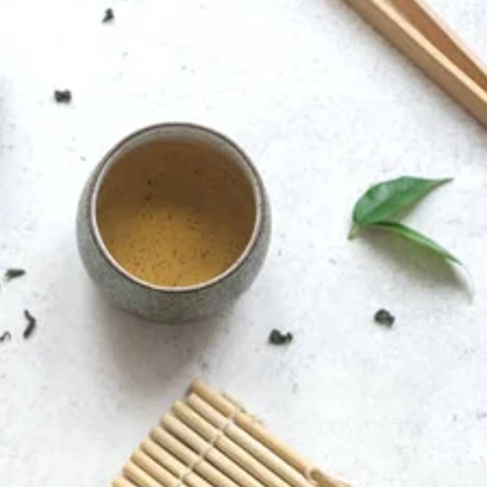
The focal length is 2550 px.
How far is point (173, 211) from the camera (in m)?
0.96
